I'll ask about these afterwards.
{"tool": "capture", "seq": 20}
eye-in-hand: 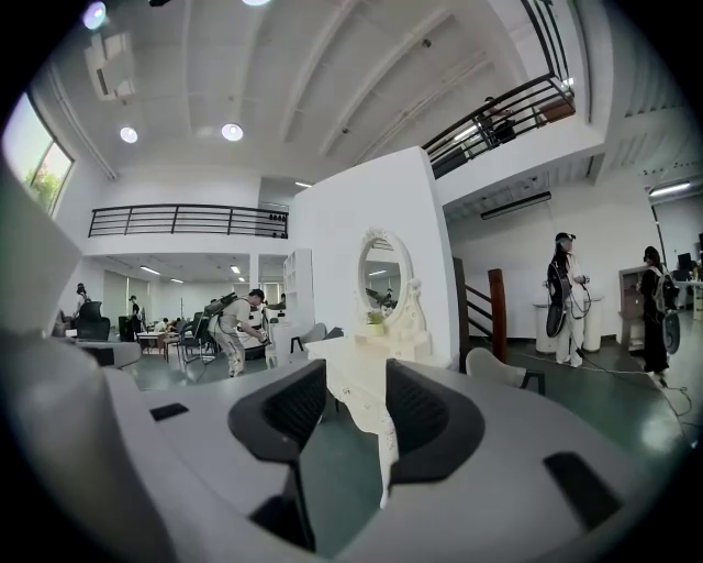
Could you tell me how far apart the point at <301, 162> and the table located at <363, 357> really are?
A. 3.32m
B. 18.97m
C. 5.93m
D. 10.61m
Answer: C. 5.93m
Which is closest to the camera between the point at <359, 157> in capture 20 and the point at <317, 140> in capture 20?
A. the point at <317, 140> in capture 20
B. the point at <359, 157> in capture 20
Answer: A. the point at <317, 140> in capture 20
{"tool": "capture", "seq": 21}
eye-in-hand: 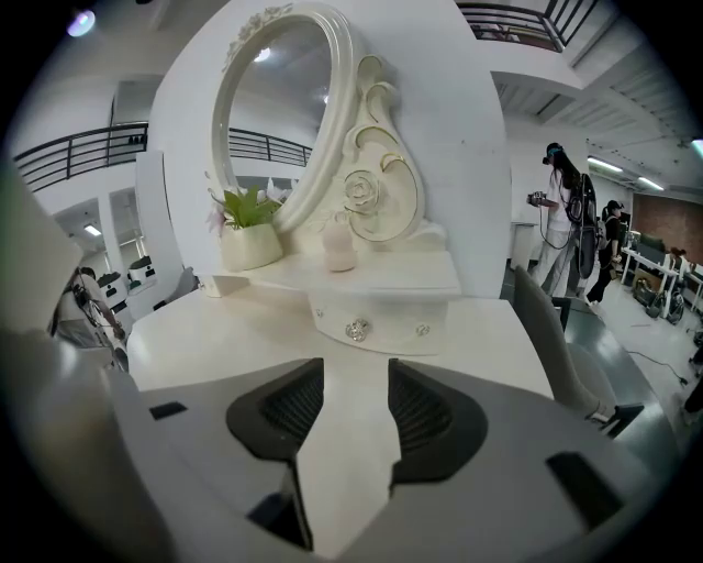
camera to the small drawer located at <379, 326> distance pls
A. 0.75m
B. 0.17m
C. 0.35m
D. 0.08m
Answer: B. 0.17m
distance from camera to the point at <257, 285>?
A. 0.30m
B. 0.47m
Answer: B. 0.47m
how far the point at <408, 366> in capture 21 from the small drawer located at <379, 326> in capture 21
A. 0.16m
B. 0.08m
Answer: B. 0.08m
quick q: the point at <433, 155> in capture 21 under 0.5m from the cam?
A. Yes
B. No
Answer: A. Yes
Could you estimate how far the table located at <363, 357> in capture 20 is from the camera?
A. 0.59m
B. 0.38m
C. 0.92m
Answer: C. 0.92m
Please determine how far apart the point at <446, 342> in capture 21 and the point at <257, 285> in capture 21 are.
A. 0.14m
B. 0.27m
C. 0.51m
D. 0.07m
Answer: C. 0.51m
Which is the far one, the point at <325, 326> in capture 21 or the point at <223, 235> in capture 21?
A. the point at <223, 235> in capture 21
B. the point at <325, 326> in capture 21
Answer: A. the point at <223, 235> in capture 21
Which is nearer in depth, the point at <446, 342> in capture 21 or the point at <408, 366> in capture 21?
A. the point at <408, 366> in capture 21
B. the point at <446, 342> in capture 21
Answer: A. the point at <408, 366> in capture 21
